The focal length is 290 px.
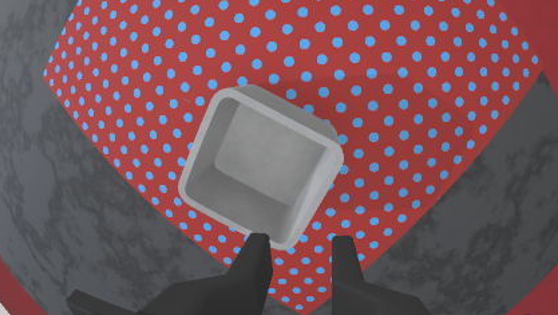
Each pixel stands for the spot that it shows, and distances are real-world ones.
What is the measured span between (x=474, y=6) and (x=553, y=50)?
1.328 metres

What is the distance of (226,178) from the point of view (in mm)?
288

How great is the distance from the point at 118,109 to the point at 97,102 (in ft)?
0.118

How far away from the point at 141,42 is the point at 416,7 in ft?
0.938

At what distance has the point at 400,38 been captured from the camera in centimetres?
23.9

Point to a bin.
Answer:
[260, 164]

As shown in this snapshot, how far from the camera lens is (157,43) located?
271mm

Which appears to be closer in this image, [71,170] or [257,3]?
[257,3]

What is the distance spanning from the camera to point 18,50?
0.301 meters

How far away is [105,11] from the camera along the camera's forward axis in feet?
0.882

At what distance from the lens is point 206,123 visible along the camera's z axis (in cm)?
20.8

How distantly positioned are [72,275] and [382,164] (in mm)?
526

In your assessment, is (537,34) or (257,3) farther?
(537,34)

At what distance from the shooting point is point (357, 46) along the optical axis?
0.247 m

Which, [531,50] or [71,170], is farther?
[71,170]

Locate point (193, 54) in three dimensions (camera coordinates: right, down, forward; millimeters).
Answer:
(-88, -99, 270)

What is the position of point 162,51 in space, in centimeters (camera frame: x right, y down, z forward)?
(-12.4, -10.5, 27.3)

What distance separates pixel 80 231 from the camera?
36.2cm
